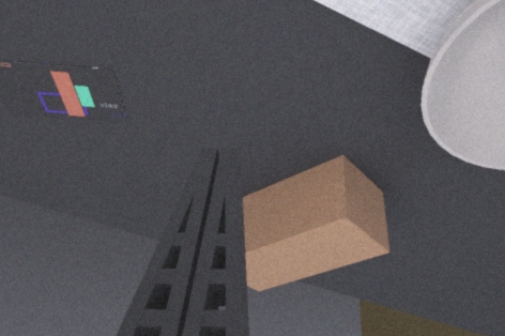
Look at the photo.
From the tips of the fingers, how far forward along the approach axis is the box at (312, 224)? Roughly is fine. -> The box: 11 cm.
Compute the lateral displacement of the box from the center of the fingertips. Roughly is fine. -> It comes to 2 cm right.
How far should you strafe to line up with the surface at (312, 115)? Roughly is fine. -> Maybe 2 cm right.
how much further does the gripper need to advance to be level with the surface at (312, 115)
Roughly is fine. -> About 16 cm along the axis.
